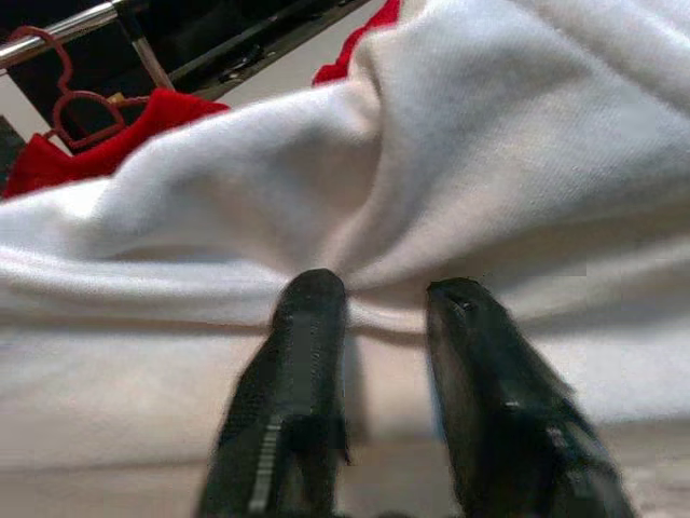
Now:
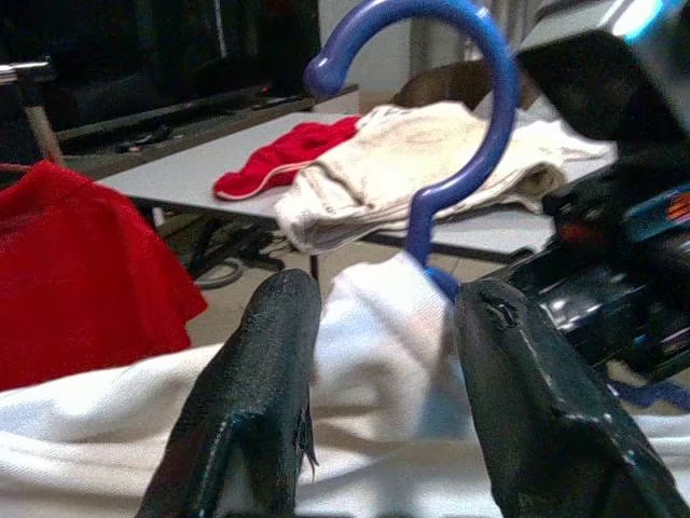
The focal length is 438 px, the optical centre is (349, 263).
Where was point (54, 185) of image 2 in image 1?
[171, 109]
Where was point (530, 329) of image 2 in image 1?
on the gripper
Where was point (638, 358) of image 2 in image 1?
out of view
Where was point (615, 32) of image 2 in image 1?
out of view
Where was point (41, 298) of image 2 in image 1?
hidden
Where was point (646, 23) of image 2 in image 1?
out of view
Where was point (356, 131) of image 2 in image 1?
out of view
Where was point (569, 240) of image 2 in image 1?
out of view
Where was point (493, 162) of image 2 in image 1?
out of view
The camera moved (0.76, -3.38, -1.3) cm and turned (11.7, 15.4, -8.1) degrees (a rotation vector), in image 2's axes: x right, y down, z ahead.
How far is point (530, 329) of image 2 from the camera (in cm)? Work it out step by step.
In image 1: it moves with the camera, so can't triangulate
Depth by eye ≈ 7.4 cm
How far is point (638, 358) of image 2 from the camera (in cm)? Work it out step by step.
In image 1: out of view, so can't triangulate
Depth by eye ≈ 12.6 cm
